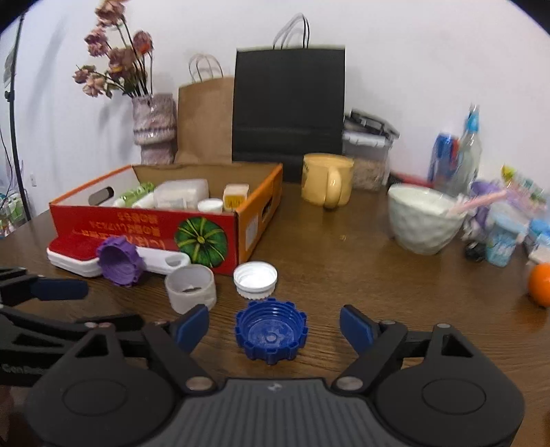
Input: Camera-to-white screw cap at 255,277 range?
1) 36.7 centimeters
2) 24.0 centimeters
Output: 2
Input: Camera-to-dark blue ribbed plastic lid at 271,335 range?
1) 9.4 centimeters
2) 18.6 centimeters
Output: 2
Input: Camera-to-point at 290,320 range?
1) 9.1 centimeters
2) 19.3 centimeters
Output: 2
